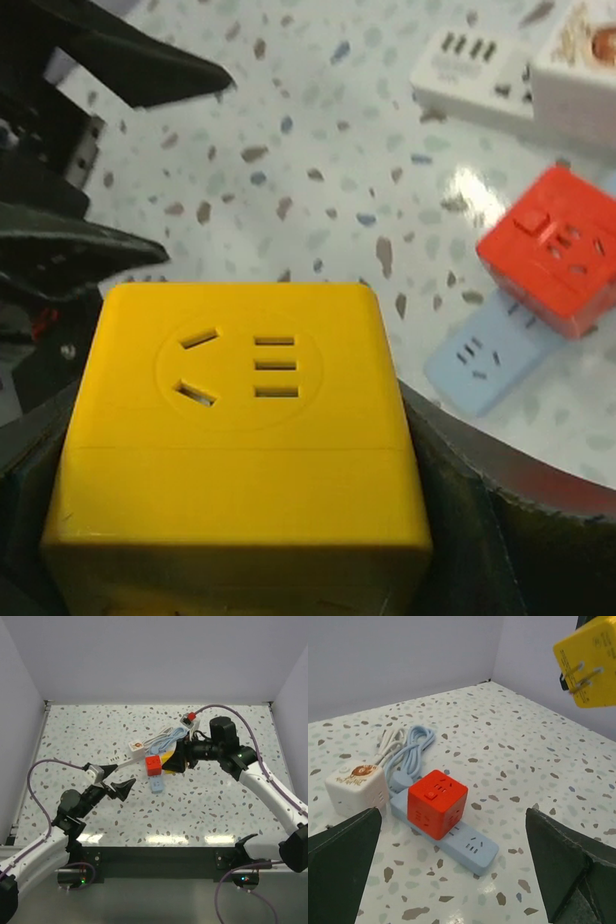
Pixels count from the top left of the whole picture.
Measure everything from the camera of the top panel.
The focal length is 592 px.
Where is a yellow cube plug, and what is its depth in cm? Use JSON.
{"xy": [243, 436], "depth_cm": 9.6}
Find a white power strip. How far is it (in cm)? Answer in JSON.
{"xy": [468, 66], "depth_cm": 39.4}
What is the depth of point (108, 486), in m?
0.09
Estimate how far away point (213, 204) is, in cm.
51.9
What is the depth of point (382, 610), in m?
0.10
